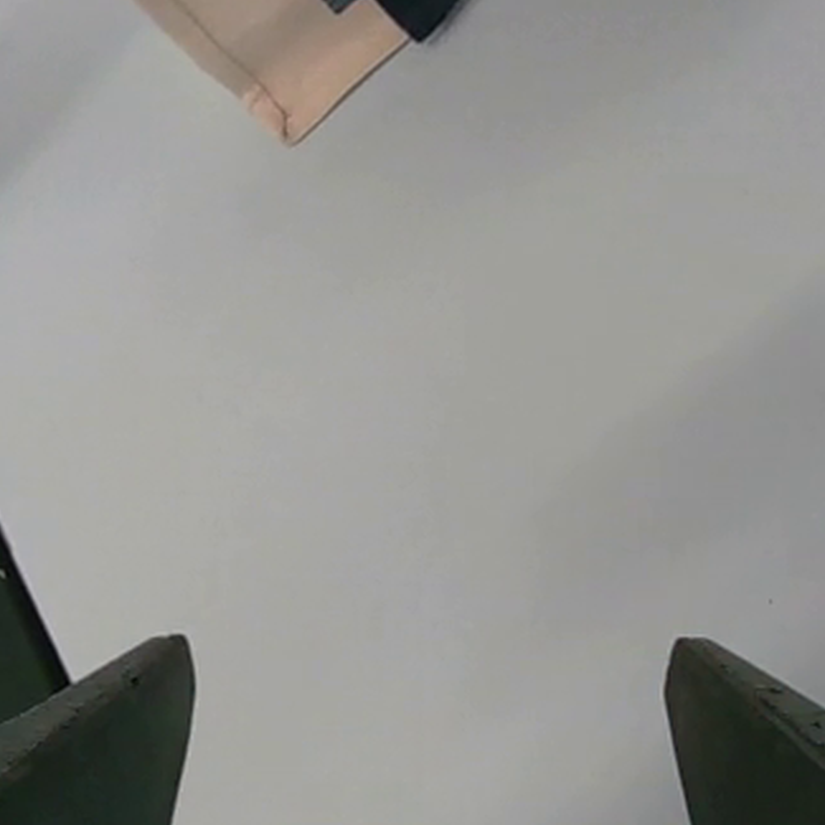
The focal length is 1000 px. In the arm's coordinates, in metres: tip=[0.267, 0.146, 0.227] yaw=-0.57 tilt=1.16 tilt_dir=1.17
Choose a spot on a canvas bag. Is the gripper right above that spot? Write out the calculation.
Canvas bag: pixel (280, 11)
Spot straight below the gripper: (653, 728)
Offset right in the image ≈ -0.132 m
Offset up in the image ≈ 0.299 m
Image right, in the arm's axes = (cos(yaw), sin(yaw)) = (cos(-0.57), sin(-0.57)) = (0.842, -0.540)
Image up, in the arm's axes = (-sin(yaw), cos(yaw)) = (0.540, 0.842)
Move = offset right · image right + offset up · image up = -0.132 · (0.842, -0.540) + 0.299 · (0.540, 0.842) = (0.050, 0.323) m
Goal = tip + move = (0.267, 0.146) + (0.050, 0.323) = (0.317, 0.469) m
Length of the move = √(0.050² + 0.323²) = 0.327 m
Lined up (within 0.02 m)? 0.327 ≥ 0.02, so no
